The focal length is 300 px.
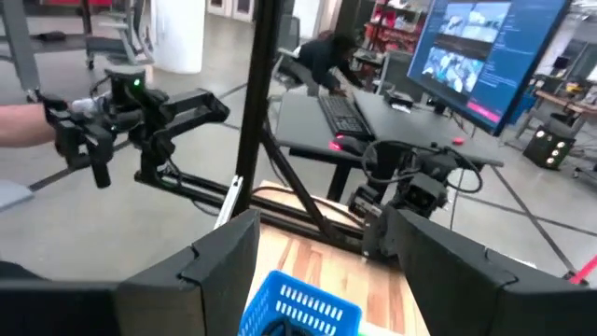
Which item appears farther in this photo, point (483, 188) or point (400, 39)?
point (400, 39)

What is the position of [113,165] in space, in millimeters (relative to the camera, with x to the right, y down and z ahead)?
(-1391, -31, 2261)

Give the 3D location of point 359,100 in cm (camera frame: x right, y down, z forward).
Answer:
(27.4, -31.3, 136.7)

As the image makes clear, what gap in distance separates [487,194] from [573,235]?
0.761m

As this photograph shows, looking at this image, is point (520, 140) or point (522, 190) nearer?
point (522, 190)

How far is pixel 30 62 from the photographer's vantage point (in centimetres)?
260.0

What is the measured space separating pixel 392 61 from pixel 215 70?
124.68 inches

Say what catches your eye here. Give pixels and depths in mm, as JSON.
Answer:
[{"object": "blue tray", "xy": [291, 308], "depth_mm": 358}]

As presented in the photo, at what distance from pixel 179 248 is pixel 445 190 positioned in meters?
1.597

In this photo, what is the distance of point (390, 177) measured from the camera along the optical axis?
1047mm

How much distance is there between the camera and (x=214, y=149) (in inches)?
108.70

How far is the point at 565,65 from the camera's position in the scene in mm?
4833

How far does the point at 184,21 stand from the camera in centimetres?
400.1

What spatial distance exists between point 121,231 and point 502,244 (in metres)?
2.770

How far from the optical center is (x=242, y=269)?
0.279 ft

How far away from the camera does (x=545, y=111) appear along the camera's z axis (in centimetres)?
522.2

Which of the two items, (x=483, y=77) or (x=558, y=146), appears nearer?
(x=483, y=77)

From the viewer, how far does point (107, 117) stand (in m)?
0.556
